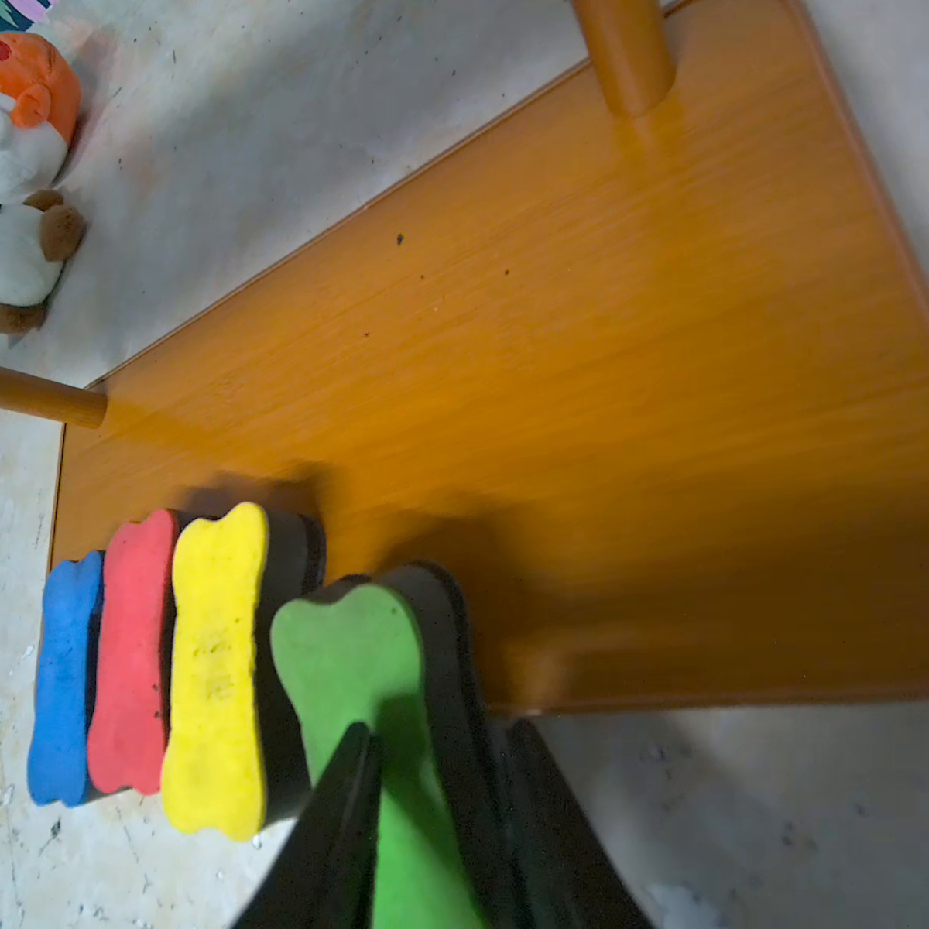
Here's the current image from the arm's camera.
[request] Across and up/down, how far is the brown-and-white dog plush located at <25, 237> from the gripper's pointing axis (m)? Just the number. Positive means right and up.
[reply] (-0.231, 0.058)
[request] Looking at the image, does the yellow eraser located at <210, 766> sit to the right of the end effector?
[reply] No.
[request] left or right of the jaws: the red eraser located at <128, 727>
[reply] left
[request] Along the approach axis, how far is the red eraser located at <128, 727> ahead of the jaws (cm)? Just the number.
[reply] 3.3
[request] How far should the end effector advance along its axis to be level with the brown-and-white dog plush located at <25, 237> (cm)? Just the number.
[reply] 25.3
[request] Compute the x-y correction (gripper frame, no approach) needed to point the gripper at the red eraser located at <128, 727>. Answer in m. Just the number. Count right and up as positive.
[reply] (-0.081, -0.038)
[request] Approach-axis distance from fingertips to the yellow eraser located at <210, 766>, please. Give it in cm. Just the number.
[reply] 1.5
